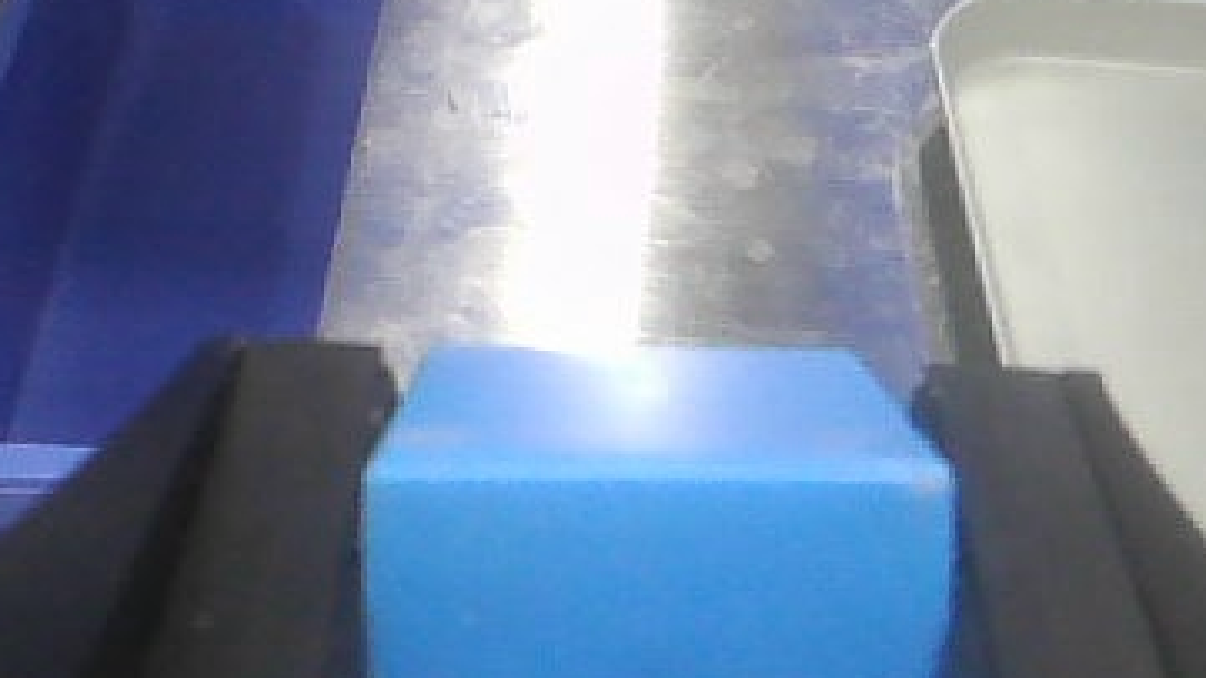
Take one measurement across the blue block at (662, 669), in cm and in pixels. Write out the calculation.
Physical size: about 3.3 cm
Edge pixels: (367, 667), (939, 671)
Apparent size = sqrt((939 - 367)^2 + (671 - 667)^2) = 572 px
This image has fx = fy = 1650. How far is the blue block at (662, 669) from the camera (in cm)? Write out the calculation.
Distance = focal length * physical size / apparent size = 1650 * 3.3 / 572 = 9.5 cm
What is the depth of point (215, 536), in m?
0.099
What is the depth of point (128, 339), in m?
1.041
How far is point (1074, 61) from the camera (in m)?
0.423
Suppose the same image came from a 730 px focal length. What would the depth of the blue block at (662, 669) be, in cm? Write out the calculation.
Distance = focal length * physical size / apparent size = 730 * 3.3 / 572 = 4.2 cm
